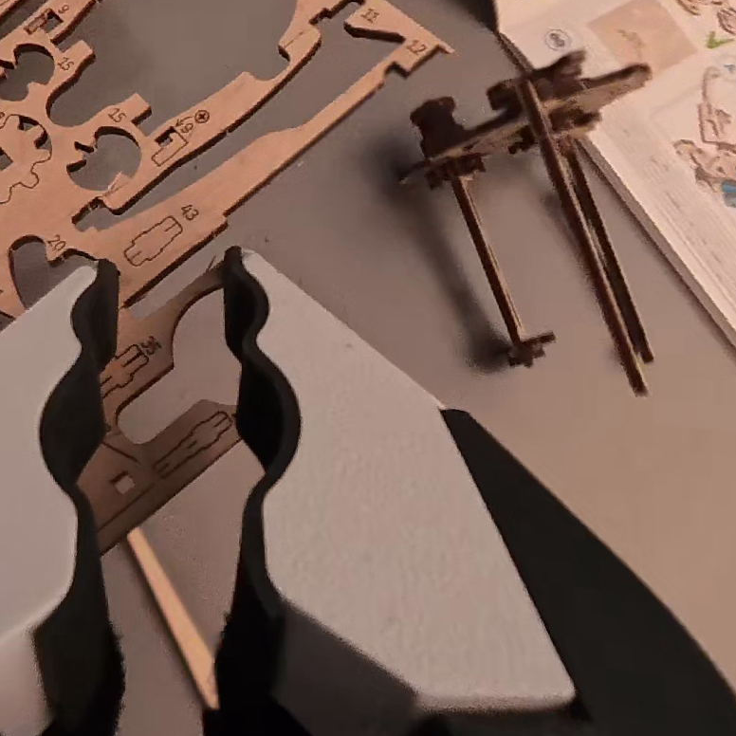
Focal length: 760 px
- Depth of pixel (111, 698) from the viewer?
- 7.2 inches
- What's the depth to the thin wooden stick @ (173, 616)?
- 7.6 inches
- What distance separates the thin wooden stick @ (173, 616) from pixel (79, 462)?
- 4.2 inches
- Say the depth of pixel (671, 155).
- 10.7 inches
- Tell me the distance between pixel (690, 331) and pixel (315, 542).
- 8.2 inches
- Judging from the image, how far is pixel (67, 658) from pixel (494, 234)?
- 8.0 inches
